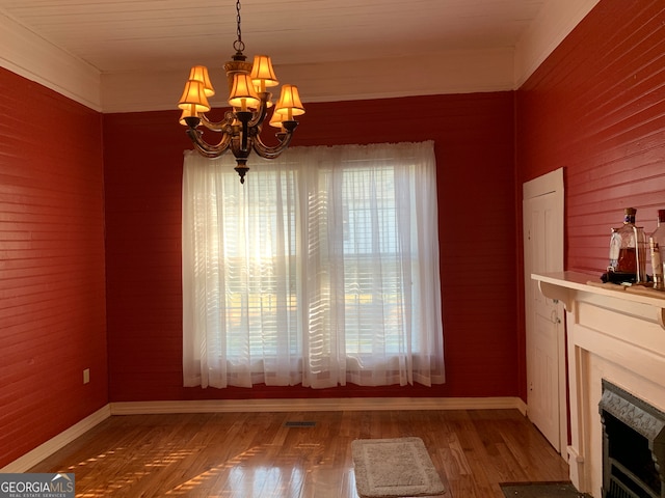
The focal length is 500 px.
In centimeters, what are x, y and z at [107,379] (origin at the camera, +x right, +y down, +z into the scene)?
(-212, 123, 472)

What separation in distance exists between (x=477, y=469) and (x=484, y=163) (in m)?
2.54

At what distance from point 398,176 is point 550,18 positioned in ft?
5.37

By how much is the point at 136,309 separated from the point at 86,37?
236 centimetres

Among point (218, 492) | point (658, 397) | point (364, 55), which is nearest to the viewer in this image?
point (658, 397)

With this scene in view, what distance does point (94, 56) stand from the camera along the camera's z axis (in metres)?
4.33

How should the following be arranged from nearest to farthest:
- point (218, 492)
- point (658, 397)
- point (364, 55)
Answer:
point (658, 397)
point (218, 492)
point (364, 55)

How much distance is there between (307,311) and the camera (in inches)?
177

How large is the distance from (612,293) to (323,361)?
2876mm

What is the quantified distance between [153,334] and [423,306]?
2.52m

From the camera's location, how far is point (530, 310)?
164 inches

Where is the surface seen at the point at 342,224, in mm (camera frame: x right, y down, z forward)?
(88, -218, 4480)

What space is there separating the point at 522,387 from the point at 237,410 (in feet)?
8.48

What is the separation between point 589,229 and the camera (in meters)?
3.01

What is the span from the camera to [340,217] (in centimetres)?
448

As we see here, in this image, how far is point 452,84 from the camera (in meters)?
4.48

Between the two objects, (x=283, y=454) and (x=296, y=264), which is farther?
(x=296, y=264)

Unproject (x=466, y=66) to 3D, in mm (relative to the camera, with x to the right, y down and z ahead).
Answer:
(1187, -1622, 4461)

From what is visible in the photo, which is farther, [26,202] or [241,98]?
[26,202]

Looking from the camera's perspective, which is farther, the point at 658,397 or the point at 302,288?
the point at 302,288

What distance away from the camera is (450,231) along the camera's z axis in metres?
4.52

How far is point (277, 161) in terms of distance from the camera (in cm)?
452

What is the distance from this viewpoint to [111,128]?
186 inches
